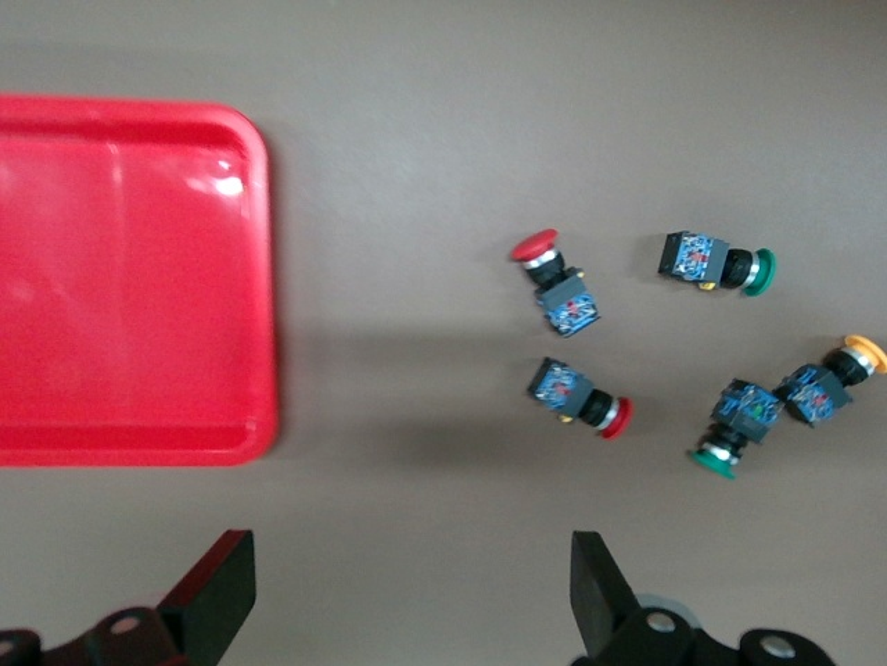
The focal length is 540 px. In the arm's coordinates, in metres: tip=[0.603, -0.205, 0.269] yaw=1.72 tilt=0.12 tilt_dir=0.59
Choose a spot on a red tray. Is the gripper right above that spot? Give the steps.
Red tray: at (136, 326)
Spot straight below the gripper: (417, 351)
Gap right in the image ≈ -0.218 m
Gap up in the image ≈ 0.028 m
Image right, in the arm's axes = (cos(yaw), sin(yaw)) = (cos(1.72), sin(1.72)) = (-0.149, 0.989)
Image up, in the arm's axes = (-sin(yaw), cos(yaw)) = (-0.989, -0.149)
Move = gap right × image right + gap up × image up = -0.218 × (-0.149, 0.989) + 0.028 × (-0.989, -0.149) = (0.005, -0.220) m
Target = tip + move = (0.603, -0.205) + (0.005, -0.220) = (0.608, -0.425) m
Distance to move = √(0.005² + (-0.220)²) = 0.220 m
Lined up (within 0.02 m)? 0.220 ≥ 0.02, so no
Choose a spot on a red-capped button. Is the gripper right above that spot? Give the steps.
Red-capped button: at (534, 246)
Spot straight below the gripper: (417, 351)
Gap right in the image ≈ 0.088 m
Gap up in the image ≈ 0.083 m
Image right, in the arm's axes = (cos(yaw), sin(yaw)) = (cos(1.72), sin(1.72)) = (-0.149, 0.989)
Image up, in the arm's axes = (-sin(yaw), cos(yaw)) = (-0.989, -0.149)
Move = gap right × image right + gap up × image up = 0.088 × (-0.149, 0.989) + 0.083 × (-0.989, -0.149) = (-0.095, 0.075) m
Target = tip + move = (0.603, -0.205) + (-0.095, 0.075) = (0.508, -0.130) m
Distance to move = √((-0.095)² + 0.075²) = 0.121 m
Lined up (within 0.02 m)? 0.121 ≥ 0.02, so no
